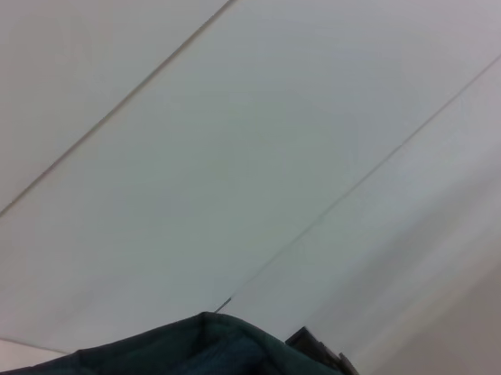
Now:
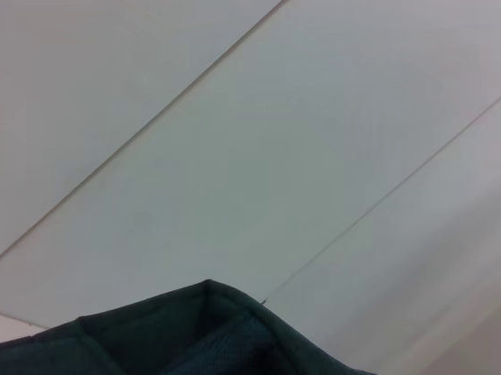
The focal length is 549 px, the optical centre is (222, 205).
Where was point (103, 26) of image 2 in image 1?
[41, 22]
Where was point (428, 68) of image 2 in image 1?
[389, 60]
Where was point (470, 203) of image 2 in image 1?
[434, 193]
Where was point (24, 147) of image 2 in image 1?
out of view
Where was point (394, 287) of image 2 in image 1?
[361, 278]
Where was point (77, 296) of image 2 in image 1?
[30, 303]
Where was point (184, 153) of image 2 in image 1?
[139, 153]
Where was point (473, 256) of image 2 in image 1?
[438, 245]
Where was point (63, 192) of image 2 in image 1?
[8, 198]
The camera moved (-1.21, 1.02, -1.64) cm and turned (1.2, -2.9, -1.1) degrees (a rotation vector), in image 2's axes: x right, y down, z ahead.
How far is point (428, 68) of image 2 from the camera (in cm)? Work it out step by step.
Same point in image 1: (389, 60)
Lens distortion: small
Corrected for the turn = (389, 60) rotated by (-1.2, 2.9, 1.1) degrees = (422, 73)
Disparity in x = 422 - 428 = -6 px, too small to triangulate
Depth ~ 56.5 cm
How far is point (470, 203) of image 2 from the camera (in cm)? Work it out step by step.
Same point in image 1: (434, 193)
Lens distortion: small
Corrected for the turn = (434, 193) rotated by (-1.2, 2.9, 1.1) degrees = (467, 209)
Disparity in y = 209 - 203 = 6 px, too small to triangulate
Depth ~ 90.1 cm
